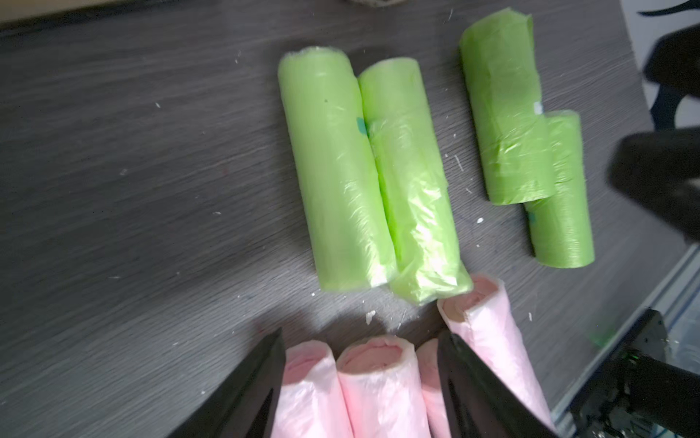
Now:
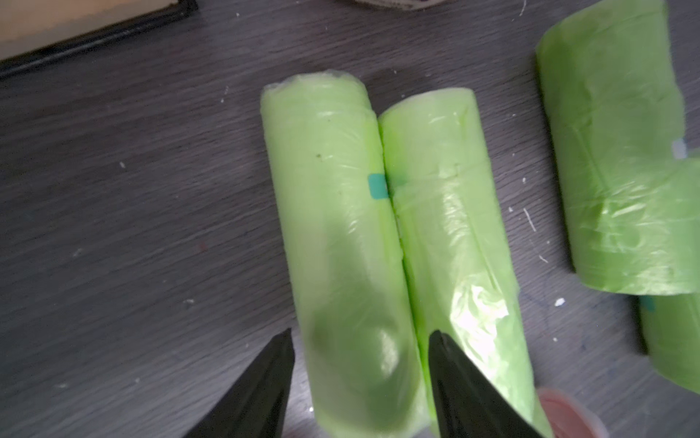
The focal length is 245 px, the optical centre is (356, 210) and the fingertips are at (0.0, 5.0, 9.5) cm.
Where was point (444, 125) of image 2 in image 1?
[400, 81]
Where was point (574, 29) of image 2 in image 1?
[479, 30]
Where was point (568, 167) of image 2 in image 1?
[480, 124]
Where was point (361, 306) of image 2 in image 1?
[352, 203]
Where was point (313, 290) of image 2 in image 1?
[319, 194]
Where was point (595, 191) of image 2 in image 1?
[496, 137]
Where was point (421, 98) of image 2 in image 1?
[385, 63]
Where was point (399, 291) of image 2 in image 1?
[376, 195]
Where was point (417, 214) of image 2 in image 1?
[385, 139]
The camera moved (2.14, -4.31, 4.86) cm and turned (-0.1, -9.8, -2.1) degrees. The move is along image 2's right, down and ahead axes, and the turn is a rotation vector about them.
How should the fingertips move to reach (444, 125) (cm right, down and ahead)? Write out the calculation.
Match in image 1: (400, 81)
Lens distortion: small, but non-square pixels can throw off triangulation
Depth ~ 10.2 cm
Right of the camera ~ 3.7 cm
Down from the camera ~ -3.3 cm
From the fingertips = (right, down, depth) - fingertips = (3.7, -3.3, 10.2) - (0.0, 5.0, 9.5) = (3.7, -8.3, 0.7) cm
Would closing now pinch that exact spot? no
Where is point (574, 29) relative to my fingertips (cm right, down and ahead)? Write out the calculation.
Match in image 1: (479, 30)
Lens distortion: small
Without the rotation = (479, 30) rotated by (0.1, 9.8, 2.1) degrees = (545, 15)
Shift in x = 545 - 574 = -29 px
Pixels from centre = 545 - 356 = 189 px
Depth = (focal length * move right - pixels from centre * move ahead) / shift = (245 * 2.14 - 189 * 4.86) / (-29) = (524.3 - 918.54) / (-29) = -394.24 / (-29) = 13.6 cm
Right of the camera ~ 12.1 cm
Down from the camera ~ -9.4 cm
From the fingertips = (right, down, depth) - fingertips = (12.1, -9.4, 13.6) - (0.0, 5.0, 9.5) = (12.1, -14.4, 4.1) cm
Would closing now pinch that exact spot? no
